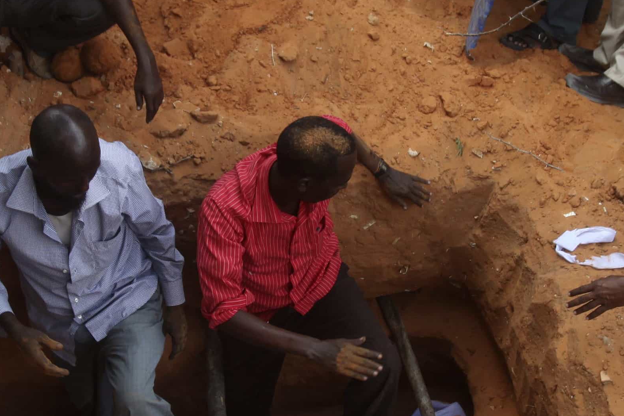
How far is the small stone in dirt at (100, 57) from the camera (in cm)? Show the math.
Edges: (99, 35), (99, 76)
Physical size ≈ 17.5 cm
Size in the image = 76 − 35 = 41 px
Focal length ≈ 870 px
Depth = focal length × physical size / size in the image = 870 × 17.5 / 41 = 371.3 cm
